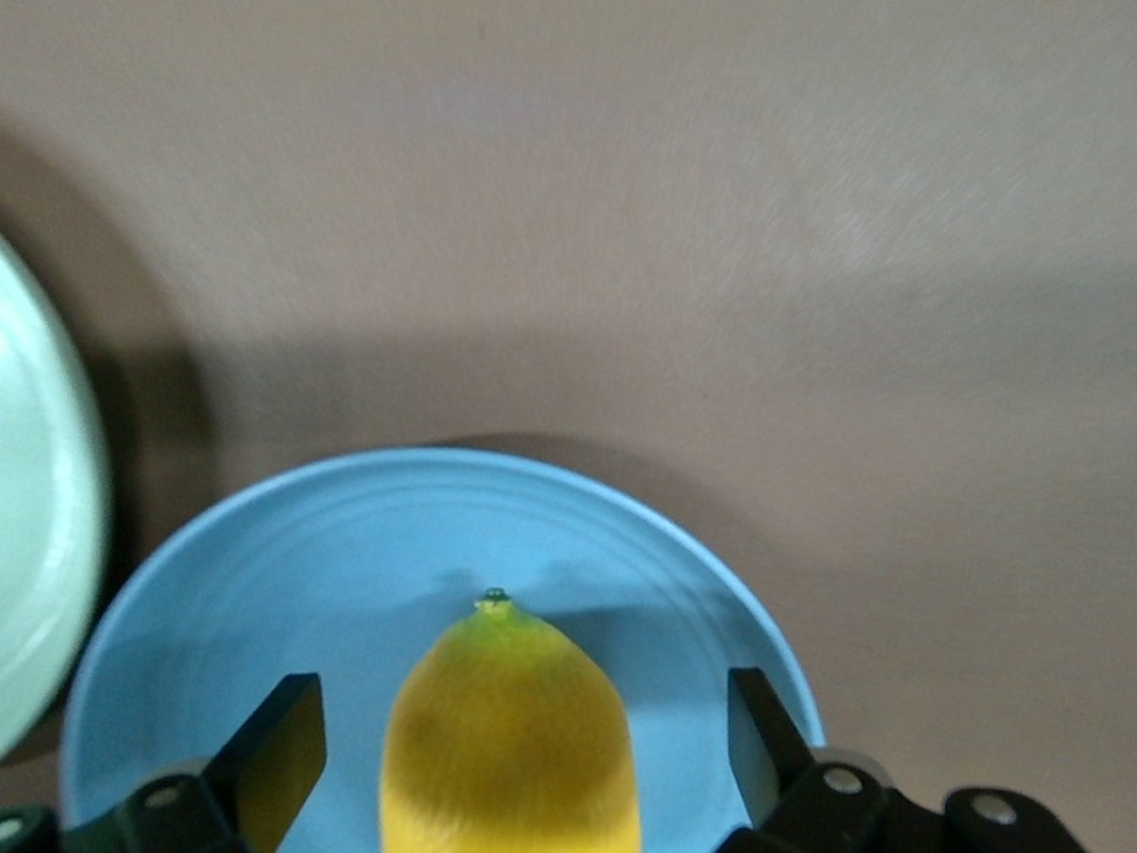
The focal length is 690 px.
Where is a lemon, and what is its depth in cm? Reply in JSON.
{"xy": [508, 733], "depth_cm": 14.1}
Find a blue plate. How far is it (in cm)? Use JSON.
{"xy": [231, 605], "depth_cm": 18.2}
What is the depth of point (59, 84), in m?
0.171
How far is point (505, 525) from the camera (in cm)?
17.9
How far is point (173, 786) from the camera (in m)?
0.105
